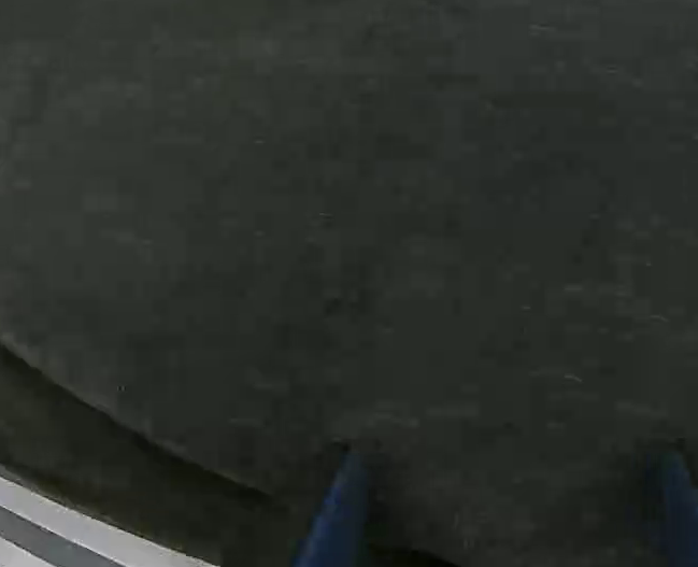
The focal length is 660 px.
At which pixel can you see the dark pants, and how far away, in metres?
(407,161), 0.145 metres

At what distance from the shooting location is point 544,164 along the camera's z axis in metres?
0.134

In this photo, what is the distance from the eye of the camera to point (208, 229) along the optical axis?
0.155 metres

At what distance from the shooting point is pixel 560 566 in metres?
0.110

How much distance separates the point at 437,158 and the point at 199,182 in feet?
0.197

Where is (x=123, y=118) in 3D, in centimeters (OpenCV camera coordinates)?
(-6.7, -4.6, 18.0)

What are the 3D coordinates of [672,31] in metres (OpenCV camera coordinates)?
(0.075, -0.062, 0.137)

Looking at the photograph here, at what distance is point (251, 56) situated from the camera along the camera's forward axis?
0.175 meters

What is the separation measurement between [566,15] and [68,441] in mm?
166

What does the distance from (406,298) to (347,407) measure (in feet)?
0.082

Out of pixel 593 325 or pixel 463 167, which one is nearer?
pixel 593 325

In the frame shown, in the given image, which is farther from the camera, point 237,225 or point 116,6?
point 116,6

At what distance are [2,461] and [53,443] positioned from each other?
0.024 meters

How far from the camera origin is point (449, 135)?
14.5cm

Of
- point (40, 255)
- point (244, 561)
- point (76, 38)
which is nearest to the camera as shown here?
point (244, 561)

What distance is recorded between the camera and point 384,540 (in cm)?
12.5

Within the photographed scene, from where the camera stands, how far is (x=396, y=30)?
16.2cm

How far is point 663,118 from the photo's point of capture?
130mm
